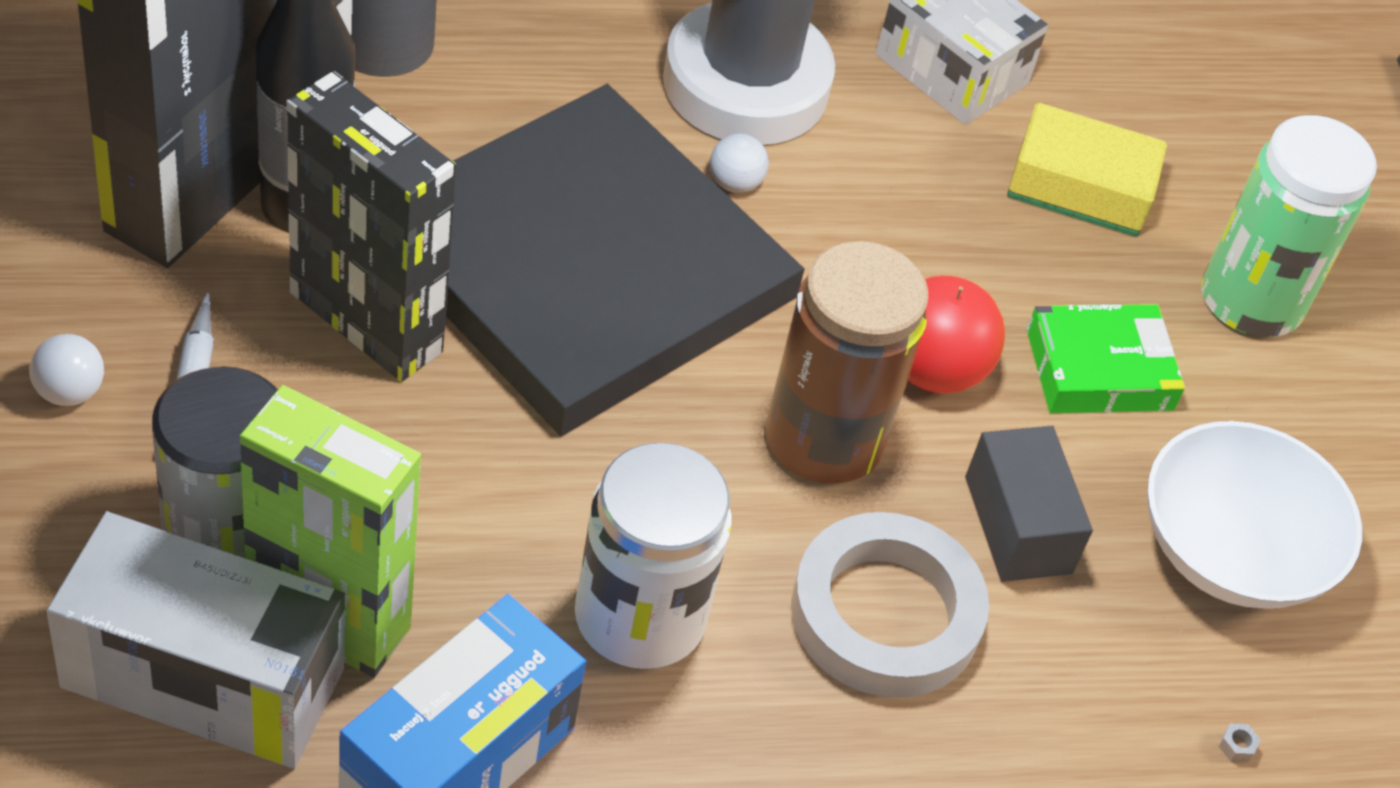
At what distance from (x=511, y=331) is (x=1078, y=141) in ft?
1.421

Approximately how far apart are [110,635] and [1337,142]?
2.660ft

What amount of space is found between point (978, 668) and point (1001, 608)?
0.047 metres

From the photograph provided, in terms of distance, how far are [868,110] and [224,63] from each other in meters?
0.474

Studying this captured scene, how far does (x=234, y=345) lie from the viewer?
1.404m

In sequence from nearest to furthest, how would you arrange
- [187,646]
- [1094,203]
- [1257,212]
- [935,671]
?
1. [187,646]
2. [935,671]
3. [1257,212]
4. [1094,203]

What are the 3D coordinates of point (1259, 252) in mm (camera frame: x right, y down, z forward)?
(363, -92, 1463)

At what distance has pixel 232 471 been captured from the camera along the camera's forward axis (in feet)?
3.994

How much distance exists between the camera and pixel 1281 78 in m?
1.689

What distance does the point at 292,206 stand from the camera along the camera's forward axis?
1.369m

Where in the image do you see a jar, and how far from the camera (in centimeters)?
(652,555), 120.8 centimeters

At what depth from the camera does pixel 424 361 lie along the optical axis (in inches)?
55.50

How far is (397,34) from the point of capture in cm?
153.7

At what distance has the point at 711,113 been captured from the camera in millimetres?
1553

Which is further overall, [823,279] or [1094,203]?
[1094,203]

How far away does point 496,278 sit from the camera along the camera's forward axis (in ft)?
4.677

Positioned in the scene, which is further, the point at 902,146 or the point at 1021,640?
the point at 902,146

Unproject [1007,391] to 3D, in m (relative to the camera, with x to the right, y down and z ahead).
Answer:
(0.200, -0.002, 1.464)
